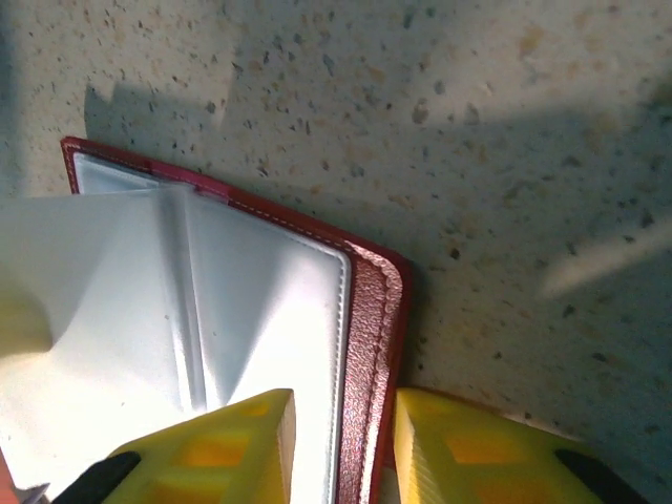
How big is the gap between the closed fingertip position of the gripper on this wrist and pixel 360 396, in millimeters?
10

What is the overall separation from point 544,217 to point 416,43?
0.038 metres

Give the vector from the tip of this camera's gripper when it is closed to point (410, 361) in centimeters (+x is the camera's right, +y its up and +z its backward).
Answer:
(1.5, 1.0, -0.2)

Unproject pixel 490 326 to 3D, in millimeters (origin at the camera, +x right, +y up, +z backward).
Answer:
(30, -14, -80)

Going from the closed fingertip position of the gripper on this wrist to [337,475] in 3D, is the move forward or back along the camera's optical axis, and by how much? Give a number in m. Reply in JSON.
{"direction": "forward", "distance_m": 0.024}

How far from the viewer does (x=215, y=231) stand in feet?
0.394

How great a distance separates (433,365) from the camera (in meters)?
0.092

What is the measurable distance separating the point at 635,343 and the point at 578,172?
2.9cm

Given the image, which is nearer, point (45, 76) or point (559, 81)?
point (559, 81)

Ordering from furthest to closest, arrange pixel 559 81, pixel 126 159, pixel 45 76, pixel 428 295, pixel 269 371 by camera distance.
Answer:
1. pixel 45 76
2. pixel 126 159
3. pixel 269 371
4. pixel 428 295
5. pixel 559 81

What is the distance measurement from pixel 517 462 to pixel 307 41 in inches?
3.45

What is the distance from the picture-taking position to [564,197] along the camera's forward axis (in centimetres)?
6.6

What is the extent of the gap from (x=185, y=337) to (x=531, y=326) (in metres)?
0.115

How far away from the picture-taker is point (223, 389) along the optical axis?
0.143 meters

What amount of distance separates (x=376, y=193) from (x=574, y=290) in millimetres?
42

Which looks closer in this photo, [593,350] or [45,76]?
[593,350]

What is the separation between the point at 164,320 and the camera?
0.480 feet

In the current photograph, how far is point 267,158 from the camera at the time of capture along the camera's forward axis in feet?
0.342

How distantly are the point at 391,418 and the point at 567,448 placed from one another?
0.146ft

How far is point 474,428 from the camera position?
0.231 feet

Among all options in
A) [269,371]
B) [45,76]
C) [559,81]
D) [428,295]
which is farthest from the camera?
[45,76]

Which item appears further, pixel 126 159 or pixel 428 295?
pixel 126 159

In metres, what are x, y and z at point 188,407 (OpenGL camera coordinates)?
(-0.057, -0.058, -0.155)

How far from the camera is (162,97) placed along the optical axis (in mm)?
124

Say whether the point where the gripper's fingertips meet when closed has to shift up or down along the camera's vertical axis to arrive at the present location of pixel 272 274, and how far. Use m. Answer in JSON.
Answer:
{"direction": "up", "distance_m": 0.030}

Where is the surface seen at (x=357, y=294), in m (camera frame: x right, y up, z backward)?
(0.005, -0.009, -0.093)

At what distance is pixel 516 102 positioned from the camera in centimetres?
6.6
